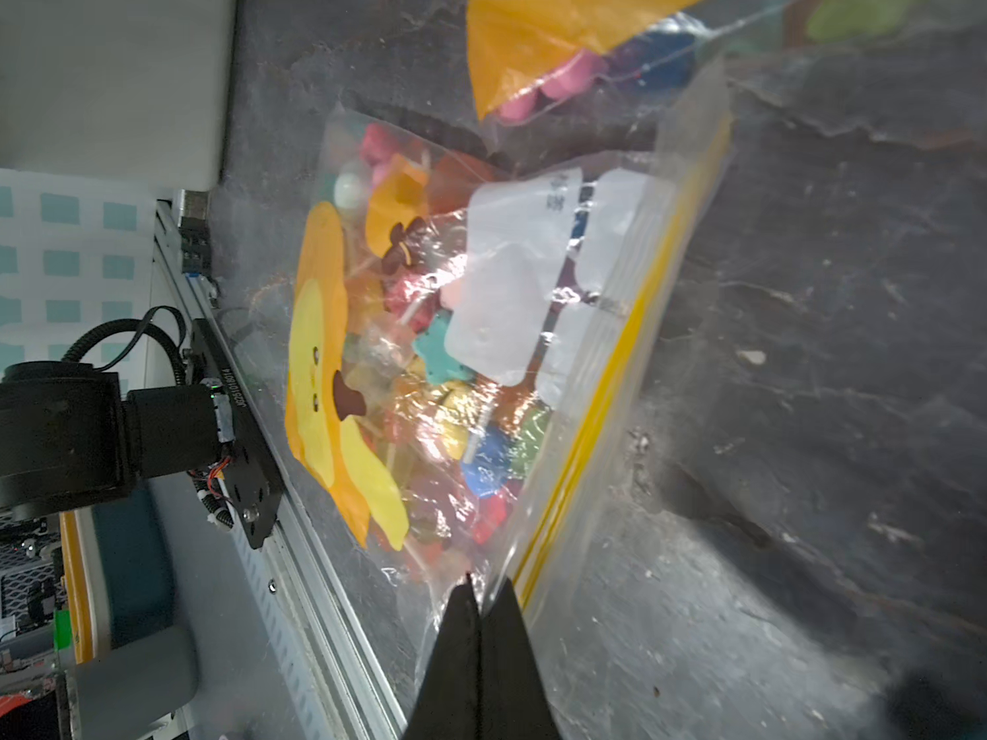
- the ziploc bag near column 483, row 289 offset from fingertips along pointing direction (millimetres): 65
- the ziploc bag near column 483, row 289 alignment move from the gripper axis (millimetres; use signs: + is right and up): 1, 48
